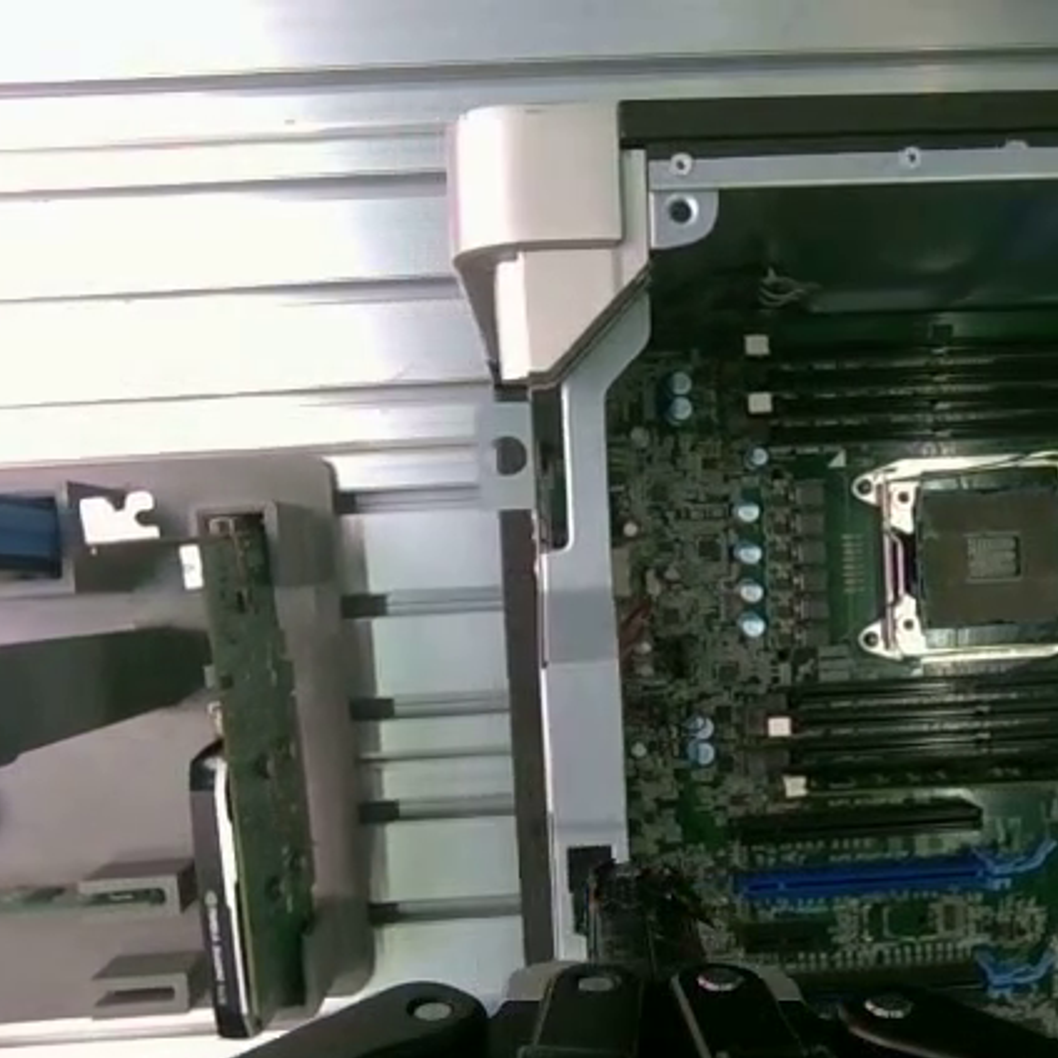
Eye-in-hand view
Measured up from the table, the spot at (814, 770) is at 2 cm.
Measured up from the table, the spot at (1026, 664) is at 2 cm.
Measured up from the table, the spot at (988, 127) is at 17 cm.
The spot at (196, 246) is 0 cm above the table.
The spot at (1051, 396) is 2 cm above the table.
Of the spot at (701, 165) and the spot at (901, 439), the spot at (701, 165) is higher.
